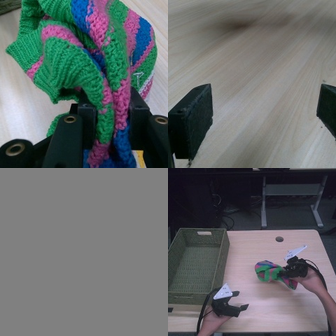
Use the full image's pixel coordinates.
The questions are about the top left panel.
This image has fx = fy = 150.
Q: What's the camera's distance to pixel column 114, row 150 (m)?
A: 0.082 m
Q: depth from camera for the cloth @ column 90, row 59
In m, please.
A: 0.077 m
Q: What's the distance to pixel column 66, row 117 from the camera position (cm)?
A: 7.2 cm
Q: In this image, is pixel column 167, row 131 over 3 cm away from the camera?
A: Yes
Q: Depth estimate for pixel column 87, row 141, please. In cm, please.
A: 7.5 cm
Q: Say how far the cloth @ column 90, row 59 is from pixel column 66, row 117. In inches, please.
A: 1.2 in
